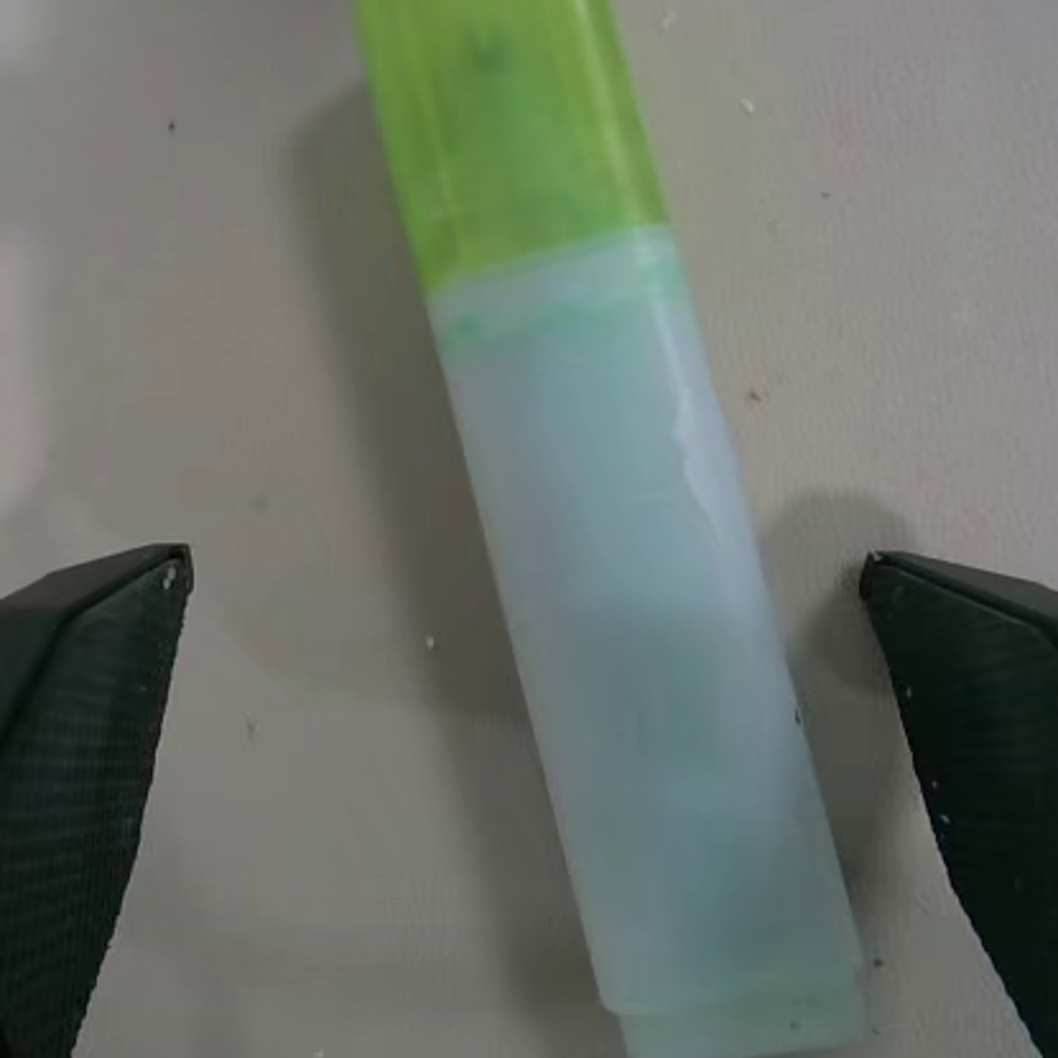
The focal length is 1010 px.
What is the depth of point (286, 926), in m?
0.112
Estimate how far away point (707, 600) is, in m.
0.092
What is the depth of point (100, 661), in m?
0.079
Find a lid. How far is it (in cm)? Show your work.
Location: (500, 87)
Edge pixels: (381, 129), (622, 61)
Size in pixels = √((622 - 381)² + (129 - 61)²) = 250 px
Real size ≈ 2.4 cm
Distance from the camera = focal length · real size / size in pixels = 1010 · 2.4 / 250 = 9.7 cm
